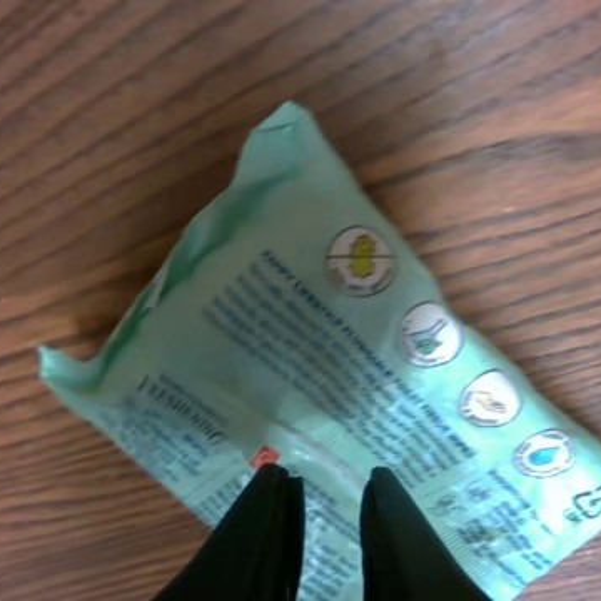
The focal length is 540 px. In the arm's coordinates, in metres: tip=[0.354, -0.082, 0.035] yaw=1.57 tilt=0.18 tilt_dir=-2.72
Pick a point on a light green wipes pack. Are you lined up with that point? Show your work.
Light green wipes pack: pixel (291, 356)
Spot straight below the gripper: (325, 443)
Offset right in the picture: about -0.007 m
Offset up in the picture: about 0.020 m
Picture right, in the arm's axes = (cos(yaw), sin(yaw)) = (cos(1.57), sin(1.57)) = (0.001, 1.000)
Picture up, in the arm's axes = (-sin(yaw), cos(yaw)) = (-1.000, 0.001)
Move = offset right * picture right + offset up * picture up = -0.007 * (0.001, 1.000) + 0.020 * (-1.000, 0.001) = (-0.020, -0.007) m
Target = tip + move = (0.354, -0.082) + (-0.020, -0.007) = (0.334, -0.089) m
Length of the move = sqrt((-0.020)^2 + (-0.007)^2) = 0.021 m
Lined up (within 0.02 m)? 0.021 >= 0.02, so no
